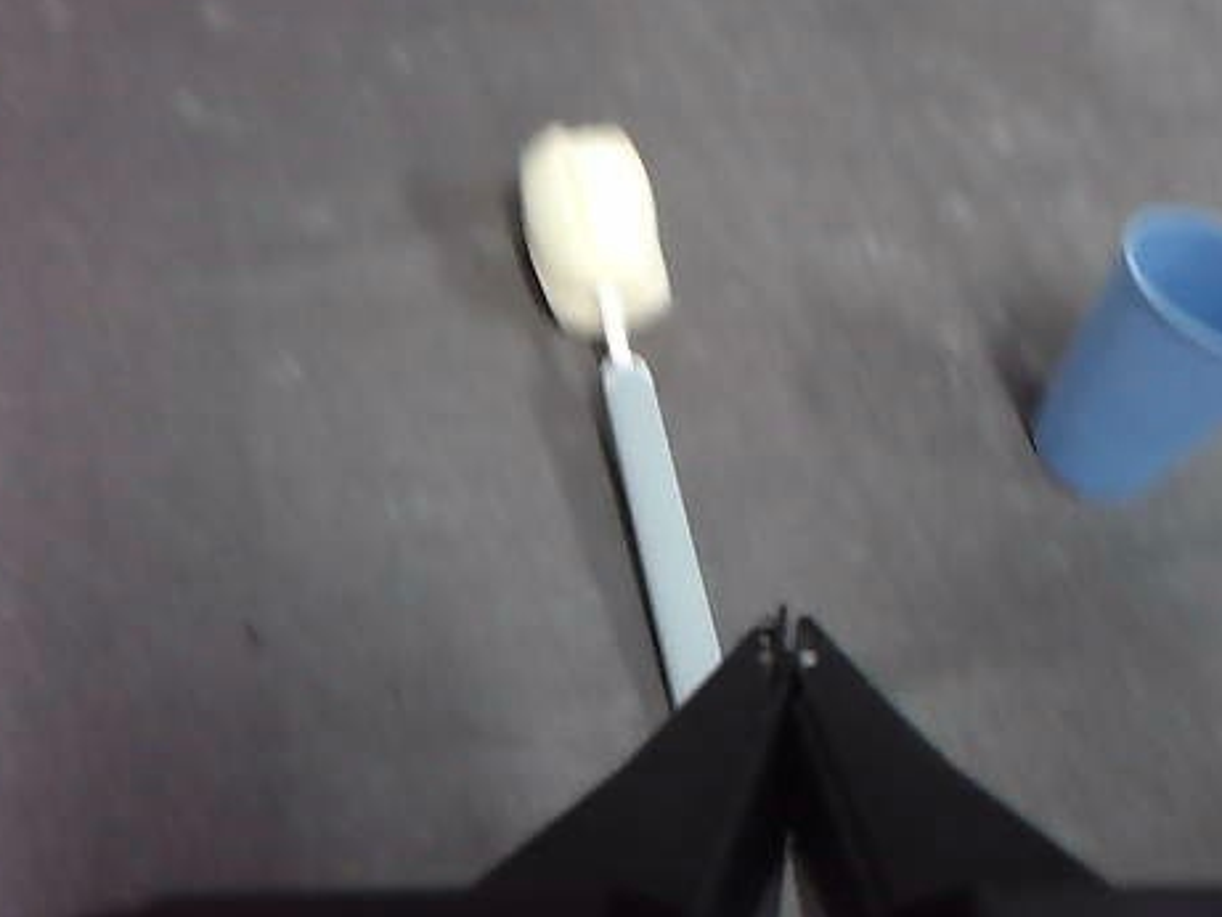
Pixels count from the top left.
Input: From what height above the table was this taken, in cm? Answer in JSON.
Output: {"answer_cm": 34.8}
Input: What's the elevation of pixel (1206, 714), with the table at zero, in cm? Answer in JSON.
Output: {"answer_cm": 0.0}
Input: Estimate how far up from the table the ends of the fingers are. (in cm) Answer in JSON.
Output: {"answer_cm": 23.8}
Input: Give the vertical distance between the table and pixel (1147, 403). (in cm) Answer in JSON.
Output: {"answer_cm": 6.9}
